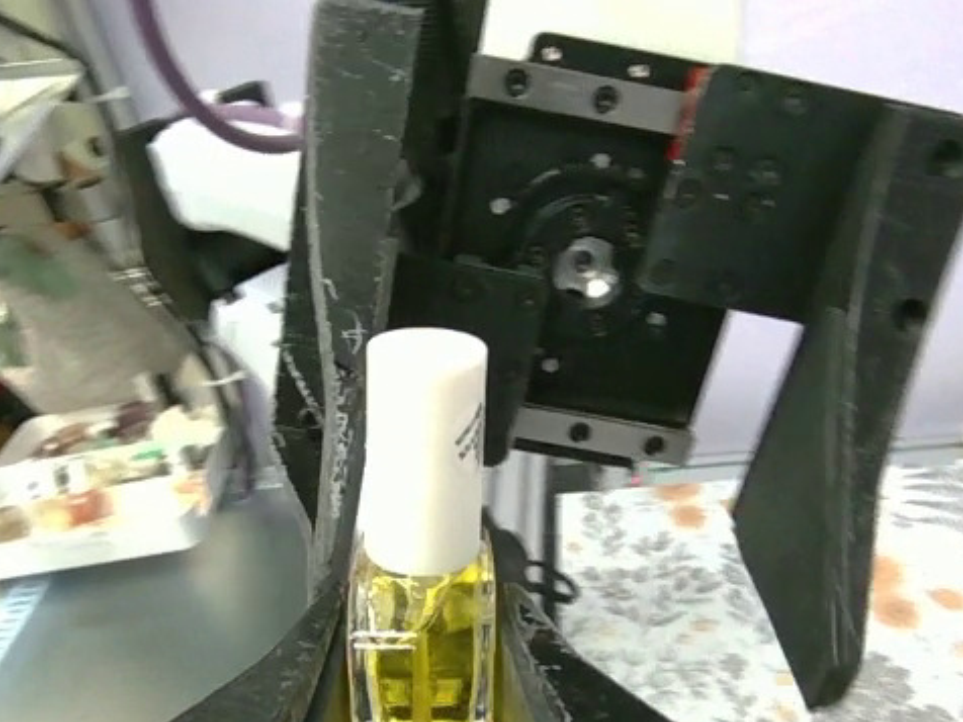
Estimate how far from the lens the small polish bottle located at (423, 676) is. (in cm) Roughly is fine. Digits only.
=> 12
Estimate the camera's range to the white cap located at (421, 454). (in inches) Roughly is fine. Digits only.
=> 4
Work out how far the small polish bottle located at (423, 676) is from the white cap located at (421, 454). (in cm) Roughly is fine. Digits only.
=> 3
